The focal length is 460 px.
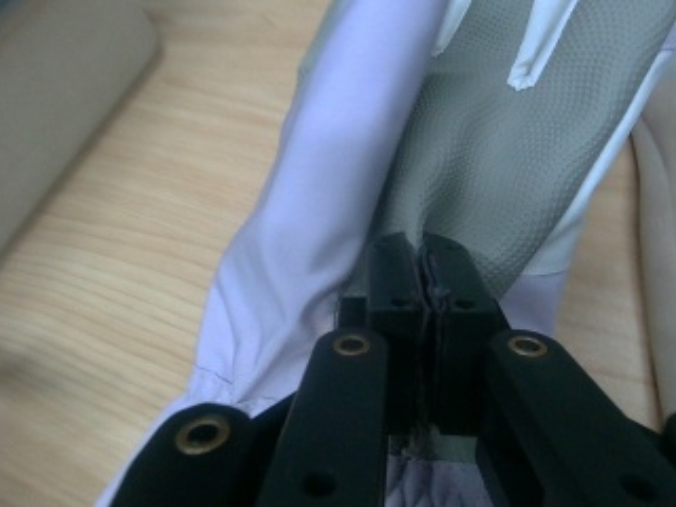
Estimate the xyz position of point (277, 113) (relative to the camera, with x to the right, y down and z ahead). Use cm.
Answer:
(-3.2, -7.5, 24.8)

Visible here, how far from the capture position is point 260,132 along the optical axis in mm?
244

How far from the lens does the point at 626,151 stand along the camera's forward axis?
0.182 meters

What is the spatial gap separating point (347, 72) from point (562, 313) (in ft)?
0.368

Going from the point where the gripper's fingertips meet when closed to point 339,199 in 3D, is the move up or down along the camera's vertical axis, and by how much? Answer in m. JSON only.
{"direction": "up", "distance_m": 0.019}

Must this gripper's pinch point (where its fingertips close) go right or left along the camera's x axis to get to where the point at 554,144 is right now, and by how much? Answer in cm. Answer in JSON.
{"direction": "right", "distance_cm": 3.4}

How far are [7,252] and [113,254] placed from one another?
0.219 ft

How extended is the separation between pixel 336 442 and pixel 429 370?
32 mm

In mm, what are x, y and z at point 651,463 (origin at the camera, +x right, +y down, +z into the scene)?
(33, 22, 46)

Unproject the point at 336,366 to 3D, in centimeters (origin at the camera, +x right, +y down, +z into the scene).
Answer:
(0.0, 1.6, 6.5)

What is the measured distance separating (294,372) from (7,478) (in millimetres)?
152

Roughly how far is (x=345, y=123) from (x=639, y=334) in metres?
0.121

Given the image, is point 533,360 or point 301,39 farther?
point 301,39

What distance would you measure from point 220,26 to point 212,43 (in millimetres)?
16

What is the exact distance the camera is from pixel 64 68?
248mm

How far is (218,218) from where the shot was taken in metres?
0.223

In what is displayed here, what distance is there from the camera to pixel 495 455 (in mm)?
70

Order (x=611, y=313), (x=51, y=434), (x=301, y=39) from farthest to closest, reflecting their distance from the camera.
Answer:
(x=301, y=39) → (x=51, y=434) → (x=611, y=313)

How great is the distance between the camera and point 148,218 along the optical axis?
0.235 metres

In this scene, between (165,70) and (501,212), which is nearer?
(501,212)

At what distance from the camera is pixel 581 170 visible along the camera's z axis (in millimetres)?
101

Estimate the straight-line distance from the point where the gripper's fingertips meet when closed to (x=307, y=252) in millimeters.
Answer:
24

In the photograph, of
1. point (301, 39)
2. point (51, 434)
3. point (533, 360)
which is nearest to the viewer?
point (533, 360)

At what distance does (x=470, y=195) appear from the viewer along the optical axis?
0.384ft

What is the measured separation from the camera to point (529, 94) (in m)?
0.109

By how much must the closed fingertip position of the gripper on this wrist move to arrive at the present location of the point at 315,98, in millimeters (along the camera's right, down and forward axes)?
(-21, -45, 4)

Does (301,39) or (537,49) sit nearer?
(537,49)
